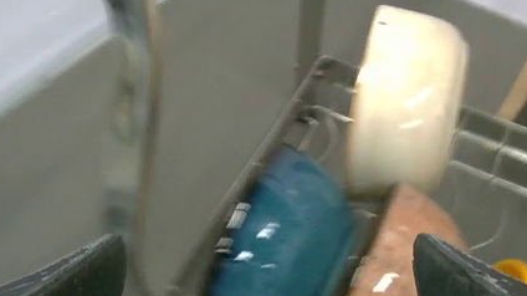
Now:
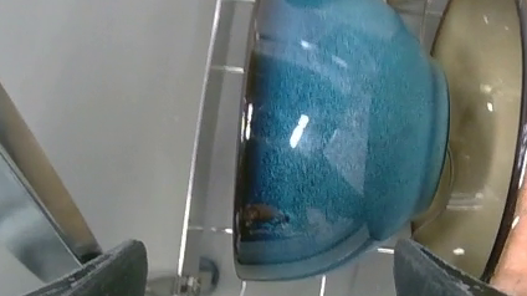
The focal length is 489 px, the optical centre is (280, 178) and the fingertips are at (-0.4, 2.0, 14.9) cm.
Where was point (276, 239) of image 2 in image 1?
[229, 287]
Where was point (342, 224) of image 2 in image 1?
[268, 293]
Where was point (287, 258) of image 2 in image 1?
out of view
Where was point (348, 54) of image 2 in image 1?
[309, 204]
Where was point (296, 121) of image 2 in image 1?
[266, 224]
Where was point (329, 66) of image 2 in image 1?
[298, 206]
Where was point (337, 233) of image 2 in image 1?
out of view
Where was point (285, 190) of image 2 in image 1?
[243, 261]
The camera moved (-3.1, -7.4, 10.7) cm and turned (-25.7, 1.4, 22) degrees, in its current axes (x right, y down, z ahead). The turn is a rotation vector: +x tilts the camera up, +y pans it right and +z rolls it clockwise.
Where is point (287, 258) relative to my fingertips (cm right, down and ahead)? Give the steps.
In image 1: out of view, so can't triangulate
Depth by eye ≈ 16.1 cm
Right of the camera = (x - centre x) · depth / focal length = (287 - 280) · 16.1 / 489 = 0.2 cm
Down from the camera = (y - centre y) · depth / focal length = (258 - 178) · 16.1 / 489 = 2.6 cm
Offset = (right, down, depth) - fingertips = (0.2, 2.6, 16.1) - (-0.4, 2.0, 14.9) = (0.6, 0.6, 1.2) cm
If I closed now, would that point be between the fingertips? maybe
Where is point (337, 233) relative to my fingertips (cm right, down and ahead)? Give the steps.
In image 1: out of view, so can't triangulate
Depth by eye ≈ 15.6 cm
Right of the camera = (x - centre x) · depth / focal length = (337 - 280) · 15.6 / 489 = 1.8 cm
Down from the camera = (y - centre y) · depth / focal length = (233 - 178) · 15.6 / 489 = 1.8 cm
Offset = (right, down, depth) - fingertips = (1.8, 1.8, 15.6) - (-0.4, 2.0, 14.9) = (2.2, -0.2, 0.7) cm
If I closed now, would that point be between the fingertips? maybe
